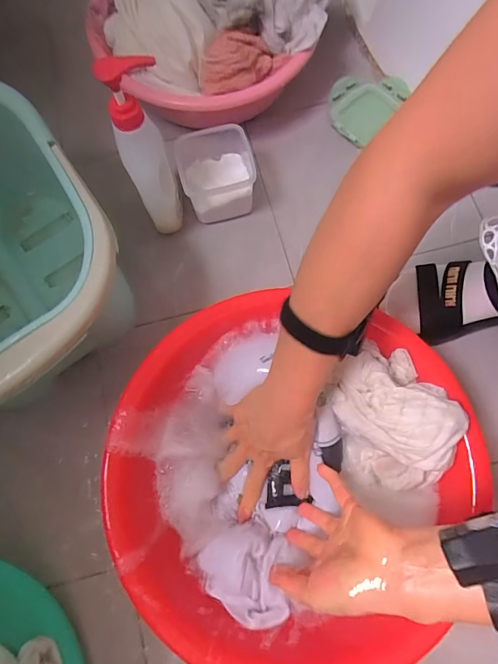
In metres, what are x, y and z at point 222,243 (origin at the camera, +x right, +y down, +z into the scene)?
(-0.040, -0.133, 0.604)

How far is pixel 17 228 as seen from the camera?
1.930 feet

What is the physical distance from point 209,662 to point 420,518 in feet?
0.807

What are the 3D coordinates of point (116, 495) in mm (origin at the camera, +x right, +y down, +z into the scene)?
(-131, 162, 400)

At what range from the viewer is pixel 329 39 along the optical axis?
2.208ft

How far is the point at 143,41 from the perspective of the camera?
1.737 ft

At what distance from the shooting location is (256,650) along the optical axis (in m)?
0.379

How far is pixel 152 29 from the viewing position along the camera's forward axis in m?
0.524

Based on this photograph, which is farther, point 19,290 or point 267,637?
point 19,290

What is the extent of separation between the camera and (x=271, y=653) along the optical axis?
0.378 m

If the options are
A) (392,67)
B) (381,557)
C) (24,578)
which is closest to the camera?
(381,557)

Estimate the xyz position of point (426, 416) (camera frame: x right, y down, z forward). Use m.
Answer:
(0.171, 0.081, 0.389)

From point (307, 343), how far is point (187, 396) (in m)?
0.204

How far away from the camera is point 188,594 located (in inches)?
16.18

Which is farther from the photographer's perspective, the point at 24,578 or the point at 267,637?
the point at 24,578

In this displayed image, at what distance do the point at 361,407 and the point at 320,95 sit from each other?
62.7cm

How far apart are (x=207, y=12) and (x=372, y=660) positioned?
742 millimetres

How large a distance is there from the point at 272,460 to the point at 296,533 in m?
0.083

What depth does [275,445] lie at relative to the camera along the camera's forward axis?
0.440 m

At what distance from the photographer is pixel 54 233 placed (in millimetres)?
582

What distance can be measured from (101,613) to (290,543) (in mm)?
243

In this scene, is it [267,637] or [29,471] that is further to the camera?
[29,471]

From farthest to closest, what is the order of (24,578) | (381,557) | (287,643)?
(24,578) > (287,643) > (381,557)
